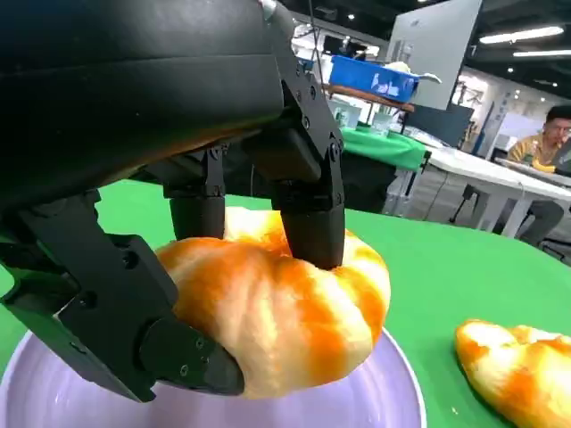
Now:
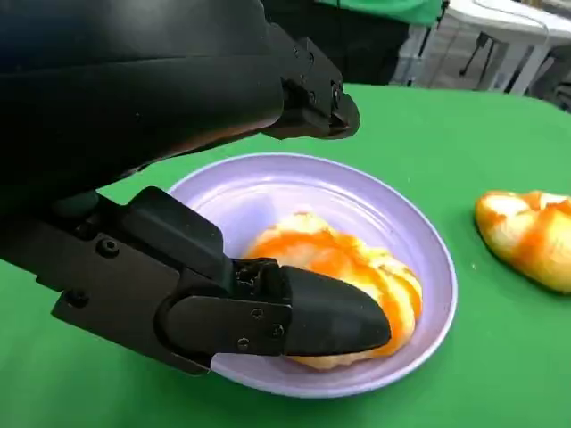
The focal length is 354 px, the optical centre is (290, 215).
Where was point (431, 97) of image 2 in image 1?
[413, 227]
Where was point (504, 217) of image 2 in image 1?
[487, 348]
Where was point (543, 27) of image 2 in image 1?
[519, 183]
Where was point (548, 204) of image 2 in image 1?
[538, 340]
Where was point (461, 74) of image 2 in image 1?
[451, 222]
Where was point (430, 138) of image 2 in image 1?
[409, 263]
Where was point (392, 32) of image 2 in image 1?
[380, 172]
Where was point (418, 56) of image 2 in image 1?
[405, 195]
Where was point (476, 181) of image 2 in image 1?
[458, 310]
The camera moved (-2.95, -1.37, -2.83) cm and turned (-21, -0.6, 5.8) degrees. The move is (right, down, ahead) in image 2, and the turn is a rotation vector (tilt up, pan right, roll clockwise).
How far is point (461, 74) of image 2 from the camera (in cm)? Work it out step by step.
In image 1: (451, 222)
Lens distortion: small
With the camera's turn undone = (451, 222) rotated by (21, 0.6, -5.8) degrees = (460, 68)
Parallax in y = 68 - 74 = -6 px, too small to triangulate
Estimated depth ~ 320.7 cm
